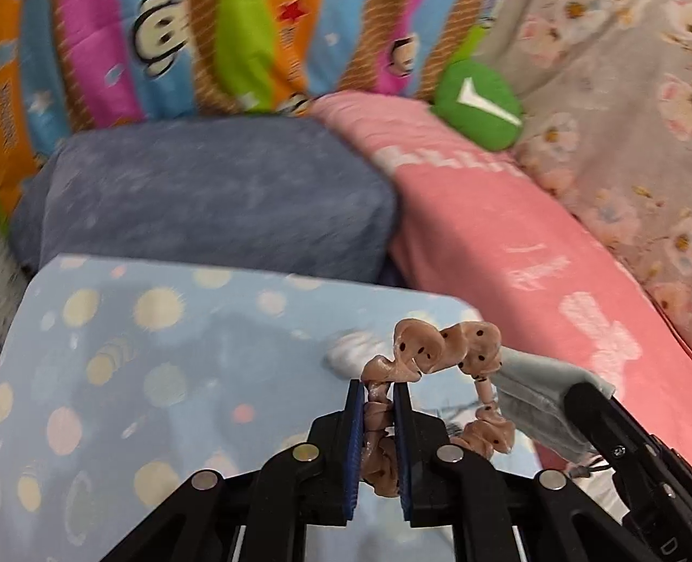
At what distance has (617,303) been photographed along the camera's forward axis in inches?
24.58

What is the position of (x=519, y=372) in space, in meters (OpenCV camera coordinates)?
(0.072, 0.038, 0.122)

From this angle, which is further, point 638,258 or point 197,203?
point 638,258

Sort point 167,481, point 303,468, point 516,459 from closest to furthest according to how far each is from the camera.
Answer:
point 303,468, point 167,481, point 516,459

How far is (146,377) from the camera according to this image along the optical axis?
0.923 feet

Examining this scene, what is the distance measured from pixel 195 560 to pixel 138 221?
0.485 metres

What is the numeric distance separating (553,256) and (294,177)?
1.929 ft

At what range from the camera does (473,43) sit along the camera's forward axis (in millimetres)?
892

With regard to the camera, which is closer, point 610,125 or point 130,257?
point 130,257

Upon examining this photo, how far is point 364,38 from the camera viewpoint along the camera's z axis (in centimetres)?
71.4

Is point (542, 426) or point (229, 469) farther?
point (229, 469)

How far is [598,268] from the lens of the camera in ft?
2.333

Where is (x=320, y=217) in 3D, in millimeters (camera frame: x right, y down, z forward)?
(-49, -119, 620)

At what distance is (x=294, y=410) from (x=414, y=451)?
257 mm

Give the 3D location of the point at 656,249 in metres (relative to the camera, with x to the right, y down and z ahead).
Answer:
(0.955, -0.122, 0.696)

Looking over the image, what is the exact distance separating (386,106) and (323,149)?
305 mm

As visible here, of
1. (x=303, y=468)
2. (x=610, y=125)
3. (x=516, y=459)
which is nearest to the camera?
(x=303, y=468)

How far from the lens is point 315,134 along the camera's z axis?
78.9cm

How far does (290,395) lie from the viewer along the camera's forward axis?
0.318 metres

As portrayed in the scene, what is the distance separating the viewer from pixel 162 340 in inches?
12.37

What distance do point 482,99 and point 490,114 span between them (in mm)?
61

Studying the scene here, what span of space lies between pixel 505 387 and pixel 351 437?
8.1 cm

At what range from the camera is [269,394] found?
0.312 m
